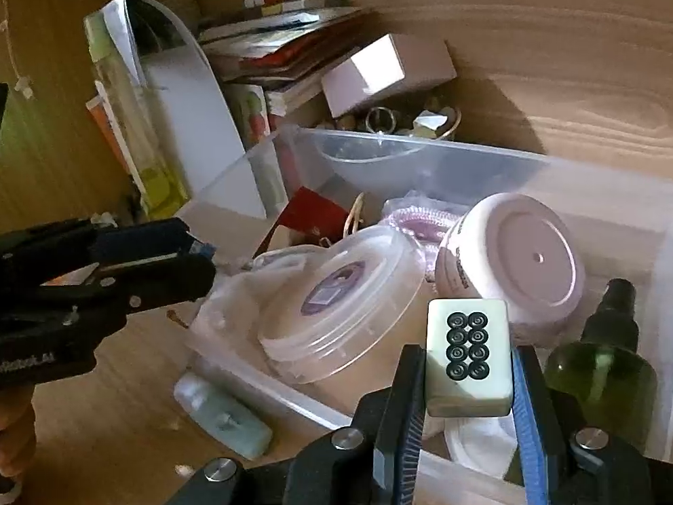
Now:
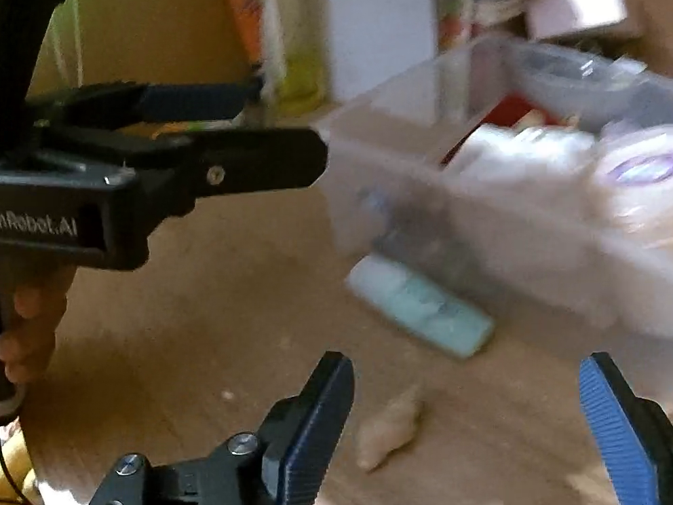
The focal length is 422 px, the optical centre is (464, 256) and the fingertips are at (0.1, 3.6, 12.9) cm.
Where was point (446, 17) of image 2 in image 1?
[250, 115]
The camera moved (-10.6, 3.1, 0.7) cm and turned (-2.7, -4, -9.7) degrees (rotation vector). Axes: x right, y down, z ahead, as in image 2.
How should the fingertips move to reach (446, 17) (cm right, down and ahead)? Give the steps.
Match in image 1: (250, 115)
Lens distortion: too large to triangulate
Depth ≈ 26.6 cm
Right of the camera ≈ -1.3 cm
Down from the camera ≈ -17.0 cm
From the fingertips = (right, down, depth) - fingertips = (-1.3, -17.0, 26.6) - (0.1, 3.6, 12.9) = (-1.4, -20.6, 13.7) cm
Between the fingers? no
